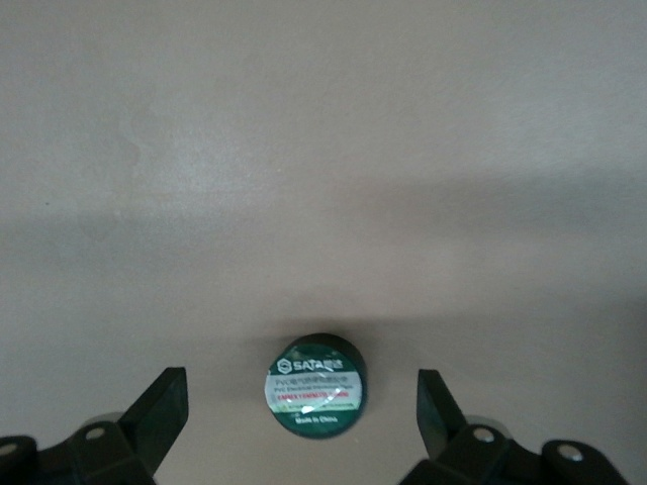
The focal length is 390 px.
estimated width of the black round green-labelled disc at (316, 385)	5.2 cm
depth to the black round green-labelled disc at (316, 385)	19.8 cm
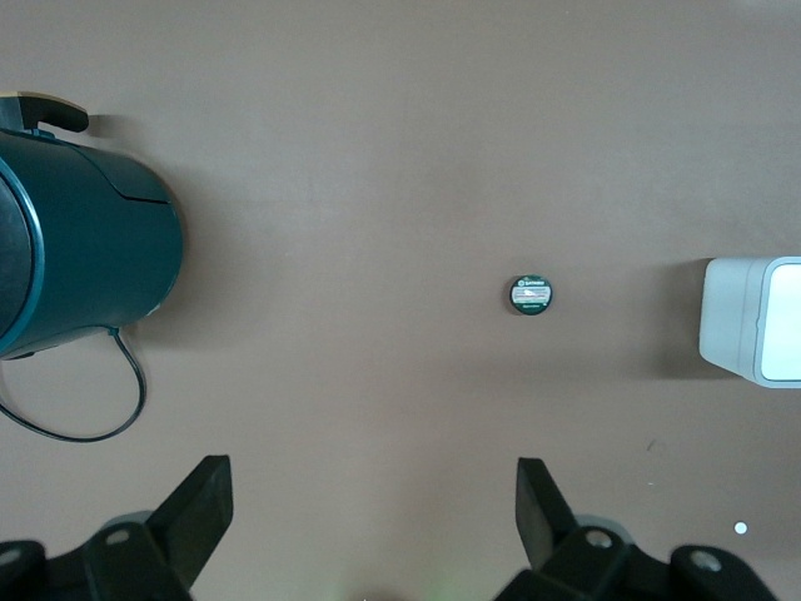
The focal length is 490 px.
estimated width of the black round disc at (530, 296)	5.5 cm
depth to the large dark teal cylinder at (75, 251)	43.1 cm
